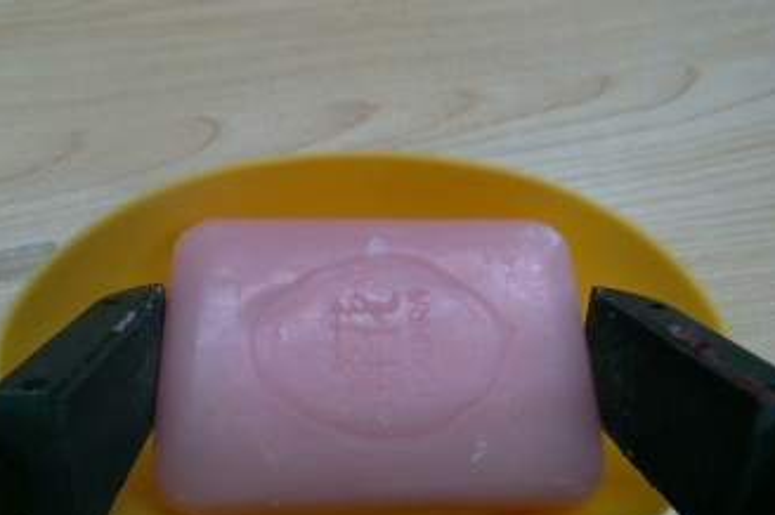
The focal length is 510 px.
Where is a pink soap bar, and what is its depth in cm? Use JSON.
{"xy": [376, 372], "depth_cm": 7.4}
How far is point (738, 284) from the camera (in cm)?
15.7
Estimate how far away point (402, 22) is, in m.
0.179
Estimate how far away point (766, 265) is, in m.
0.159
